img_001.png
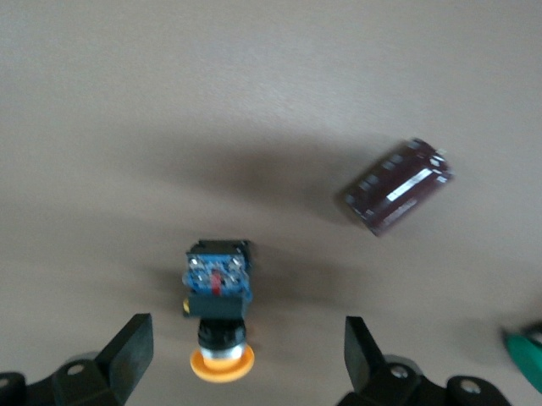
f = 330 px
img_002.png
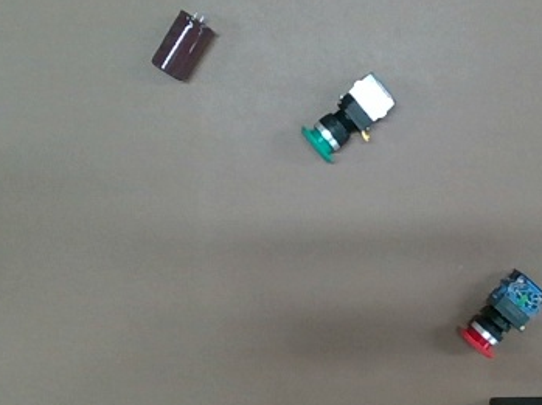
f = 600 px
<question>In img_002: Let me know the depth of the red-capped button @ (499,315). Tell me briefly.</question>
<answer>Close to 51.4 centimeters.</answer>
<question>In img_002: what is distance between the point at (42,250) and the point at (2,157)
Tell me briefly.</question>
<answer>About 9.0 centimeters apart.</answer>
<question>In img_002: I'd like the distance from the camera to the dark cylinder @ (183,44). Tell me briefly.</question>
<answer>I'd estimate 51.7 centimeters.</answer>
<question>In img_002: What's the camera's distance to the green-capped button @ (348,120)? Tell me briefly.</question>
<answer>Roughly 50.7 centimeters.</answer>
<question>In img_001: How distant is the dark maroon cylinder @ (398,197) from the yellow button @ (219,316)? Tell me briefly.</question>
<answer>They're about 11.8 centimeters apart.</answer>
